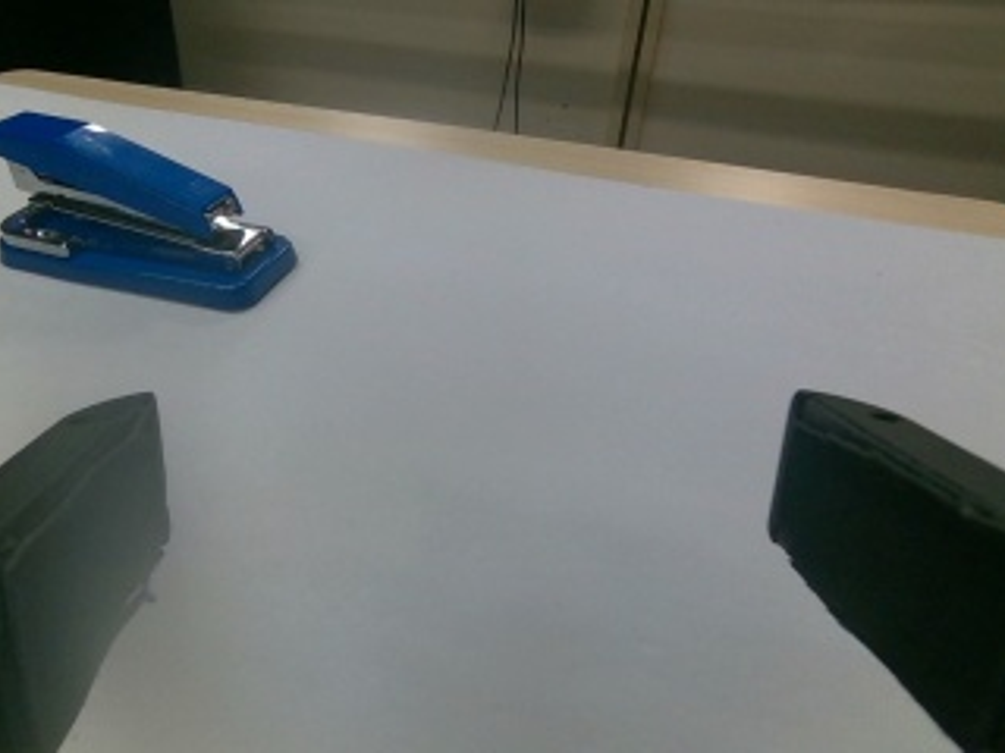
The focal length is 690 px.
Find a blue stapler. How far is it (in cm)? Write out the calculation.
Location: (127, 227)
Edge pixels: (123, 287), (150, 152)
Apparent size = √((150 - 123)² + (287 - 152)²) = 138 px
Physical size ≈ 5.7 cm
Depth = focal length × physical size / apparent size = 690 × 5.7 / 138 = 28.5 cm
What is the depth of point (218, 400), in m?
0.233
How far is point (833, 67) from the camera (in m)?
1.194
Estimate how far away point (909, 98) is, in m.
1.175
